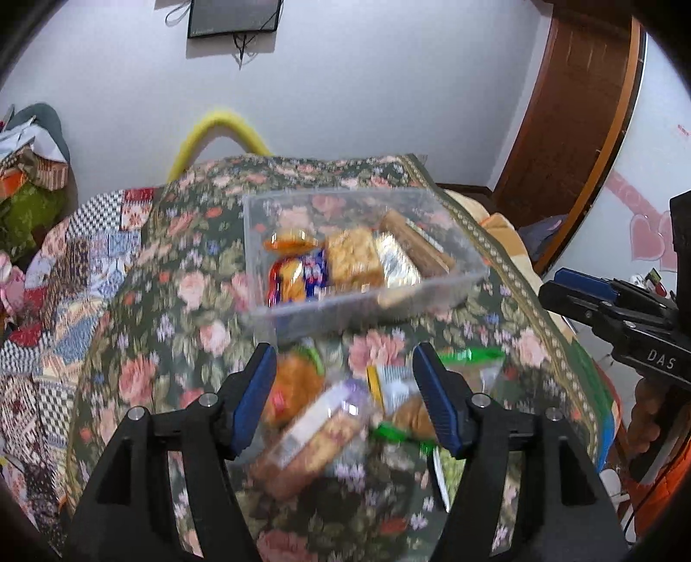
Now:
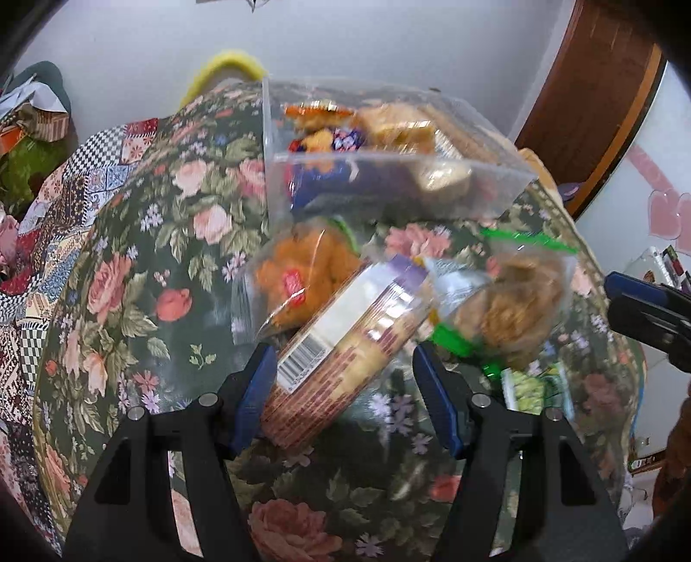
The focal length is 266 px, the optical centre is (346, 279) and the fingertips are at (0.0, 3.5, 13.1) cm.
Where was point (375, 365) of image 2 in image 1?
[332, 453]
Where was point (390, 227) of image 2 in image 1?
[353, 336]
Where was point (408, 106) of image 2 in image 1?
[365, 233]
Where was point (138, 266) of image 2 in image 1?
[161, 370]
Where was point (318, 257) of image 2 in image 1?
[294, 381]
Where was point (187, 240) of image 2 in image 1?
[196, 350]
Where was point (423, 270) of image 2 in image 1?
[367, 388]
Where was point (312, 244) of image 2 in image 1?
[290, 371]
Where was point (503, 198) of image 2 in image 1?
[457, 292]
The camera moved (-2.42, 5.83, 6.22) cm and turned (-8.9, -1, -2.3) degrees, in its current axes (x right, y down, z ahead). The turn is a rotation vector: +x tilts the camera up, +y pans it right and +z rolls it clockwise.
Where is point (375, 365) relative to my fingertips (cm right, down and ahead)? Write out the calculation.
Same point in image 1: (332, 453)
Lens distortion: too large to triangulate
Depth ≈ 11.6 cm
Right of the camera ≈ 1.3 cm
Down from the camera ≈ 3.9 cm
From the fingertips = (right, down, depth) - fingertips = (1.3, 3.9, 11.6) - (0.0, 3.5, 13.1) = (1.3, 0.4, -1.5) cm
Would closing now pinch that exact spot? yes
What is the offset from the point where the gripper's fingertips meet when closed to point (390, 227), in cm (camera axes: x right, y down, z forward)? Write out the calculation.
Same point in image 1: (353, 336)
Lens distortion: small
Without the rotation = (353, 336) rotated by (8.9, 1, 2.3) degrees = (356, 294)
Disparity in y = 294 - 227 = 67 px
Pixels from centre = 294 - 279 = 15 px
Depth = (focal length · move down - pixels from centre · move ahead) / disparity = (266 · 5.83 - 15 · 6.22) / 67 = (1550.78 - 93.3) / 67 = 1457.48 / 67 = 21.8 cm
Right of the camera = (x - centre x) · depth / focal length = (390 - 346) · 21.8 / 266 = 3.6 cm
Down from the camera = (y - centre y) · depth / focal length = (227 - 279) · 21.8 / 266 = -4.3 cm
From the fingertips = (right, down, depth) - fingertips = (3.6, -4.3, 21.8) - (0.0, 3.5, 13.1) = (3.6, -7.8, 8.7) cm
Would closing now pinch that exact spot? no
